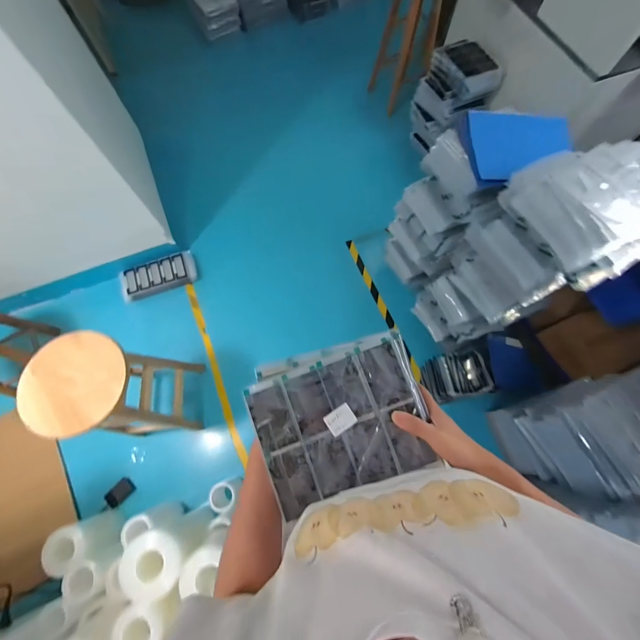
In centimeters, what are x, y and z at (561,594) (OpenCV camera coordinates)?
(14.1, 16.1, 17.7)

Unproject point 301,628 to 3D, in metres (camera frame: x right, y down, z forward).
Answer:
(-0.012, 0.199, 0.195)

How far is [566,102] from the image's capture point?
1.26m

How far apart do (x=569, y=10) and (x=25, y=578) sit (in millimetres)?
3347

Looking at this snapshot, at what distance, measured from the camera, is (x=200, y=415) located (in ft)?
4.67

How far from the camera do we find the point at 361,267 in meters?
1.63

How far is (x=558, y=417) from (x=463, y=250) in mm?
661

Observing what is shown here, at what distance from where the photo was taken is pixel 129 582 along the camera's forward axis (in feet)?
2.94

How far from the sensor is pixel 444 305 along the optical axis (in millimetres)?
1228

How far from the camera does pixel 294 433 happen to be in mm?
424

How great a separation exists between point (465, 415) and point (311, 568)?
4.104ft

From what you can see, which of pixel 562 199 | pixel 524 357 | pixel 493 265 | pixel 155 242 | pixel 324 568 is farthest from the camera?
pixel 155 242

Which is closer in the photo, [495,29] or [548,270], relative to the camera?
[548,270]

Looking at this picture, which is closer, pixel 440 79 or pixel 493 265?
pixel 493 265

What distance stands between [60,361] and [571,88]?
2.08 metres

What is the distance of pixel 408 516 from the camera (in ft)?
0.84

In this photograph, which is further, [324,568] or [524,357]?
[524,357]

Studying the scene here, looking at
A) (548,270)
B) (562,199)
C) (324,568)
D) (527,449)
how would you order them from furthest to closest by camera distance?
(527,449), (548,270), (562,199), (324,568)

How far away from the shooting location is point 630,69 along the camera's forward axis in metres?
1.20

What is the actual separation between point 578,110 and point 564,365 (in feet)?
3.53

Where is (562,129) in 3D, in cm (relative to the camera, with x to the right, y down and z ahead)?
(70.2, -55.1, 87.7)

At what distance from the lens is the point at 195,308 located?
1.60m

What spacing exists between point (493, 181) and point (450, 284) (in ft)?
1.38
